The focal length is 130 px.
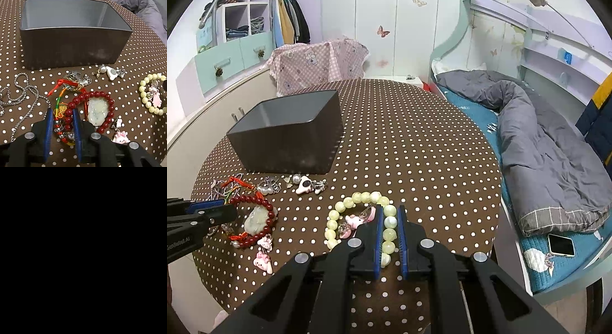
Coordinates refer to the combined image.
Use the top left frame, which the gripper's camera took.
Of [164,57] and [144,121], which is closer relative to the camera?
[144,121]

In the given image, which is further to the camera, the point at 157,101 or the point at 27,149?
the point at 157,101

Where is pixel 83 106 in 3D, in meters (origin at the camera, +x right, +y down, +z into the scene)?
(0.001, 0.028, 0.151)

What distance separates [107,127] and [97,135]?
0.216 ft

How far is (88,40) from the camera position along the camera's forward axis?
144 millimetres

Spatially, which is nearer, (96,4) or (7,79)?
(7,79)

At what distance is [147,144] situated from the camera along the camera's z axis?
14.2 cm

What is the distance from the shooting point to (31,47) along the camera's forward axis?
0.417 ft

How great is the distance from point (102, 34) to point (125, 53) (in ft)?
0.339

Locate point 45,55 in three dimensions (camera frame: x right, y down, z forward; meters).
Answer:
(-0.046, -0.034, 0.145)

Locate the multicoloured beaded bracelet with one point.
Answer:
[57,126]

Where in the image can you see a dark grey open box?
(74, 37)

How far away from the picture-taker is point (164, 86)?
0.579 feet

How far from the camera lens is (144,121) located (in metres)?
0.160

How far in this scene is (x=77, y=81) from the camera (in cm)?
16.3

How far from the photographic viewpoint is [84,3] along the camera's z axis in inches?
7.21

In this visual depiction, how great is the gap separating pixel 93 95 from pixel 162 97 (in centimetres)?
13.8

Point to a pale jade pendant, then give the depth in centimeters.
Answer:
(96,110), 14.4 centimeters

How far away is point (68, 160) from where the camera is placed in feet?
0.376
